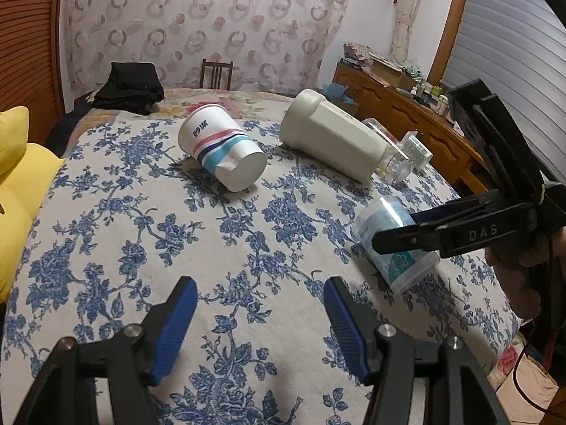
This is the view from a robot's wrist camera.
> Picture this frame reflected across its vertical center line. On which side of the white paper cup, right or left, does the wooden dresser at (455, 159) land?
left
> If paper is unrolled rightward across the image from beyond both, which of the wooden dresser or the white paper cup vanishes under it second?
the wooden dresser
> Suppose a depth-based mist overlay is applied to the picture. Which of the wooden dresser or the white paper cup would be hidden less by the mist?
the white paper cup
